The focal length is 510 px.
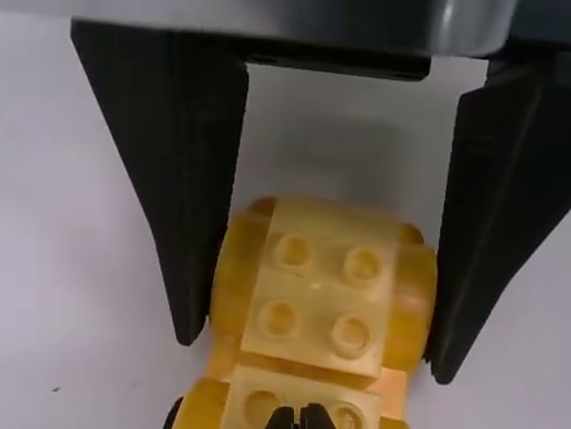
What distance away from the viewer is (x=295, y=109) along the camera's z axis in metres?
0.181

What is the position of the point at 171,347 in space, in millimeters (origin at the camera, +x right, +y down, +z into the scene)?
(-34, 39, 147)

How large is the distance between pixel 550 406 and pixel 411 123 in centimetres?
10.1

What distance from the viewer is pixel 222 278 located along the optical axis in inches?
4.83

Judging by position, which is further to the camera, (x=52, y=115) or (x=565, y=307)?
(x=52, y=115)

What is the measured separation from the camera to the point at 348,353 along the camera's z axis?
0.356 feet

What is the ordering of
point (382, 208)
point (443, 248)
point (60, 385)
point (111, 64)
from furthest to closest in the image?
point (382, 208)
point (60, 385)
point (443, 248)
point (111, 64)

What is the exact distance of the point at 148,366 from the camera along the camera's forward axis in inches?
5.72

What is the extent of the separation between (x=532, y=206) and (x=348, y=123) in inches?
3.64

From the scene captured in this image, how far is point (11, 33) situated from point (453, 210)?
0.578ft

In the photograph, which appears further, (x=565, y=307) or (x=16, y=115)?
(x=16, y=115)

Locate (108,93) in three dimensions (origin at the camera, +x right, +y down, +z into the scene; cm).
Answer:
(-3.4, -2.3, 9.9)

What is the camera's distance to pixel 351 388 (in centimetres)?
11.1

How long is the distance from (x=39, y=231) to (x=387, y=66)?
118 mm

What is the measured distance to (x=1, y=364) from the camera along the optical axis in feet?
0.478

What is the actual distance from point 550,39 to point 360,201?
0.294 ft

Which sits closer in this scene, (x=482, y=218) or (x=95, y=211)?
(x=482, y=218)

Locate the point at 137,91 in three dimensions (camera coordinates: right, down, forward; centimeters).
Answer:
(-2.8, -2.3, 9.7)

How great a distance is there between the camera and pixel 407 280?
0.118m

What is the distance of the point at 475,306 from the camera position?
4.27 inches

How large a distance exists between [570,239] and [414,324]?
0.077 meters

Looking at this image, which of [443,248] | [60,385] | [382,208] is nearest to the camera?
[443,248]

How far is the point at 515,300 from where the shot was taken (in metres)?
0.153
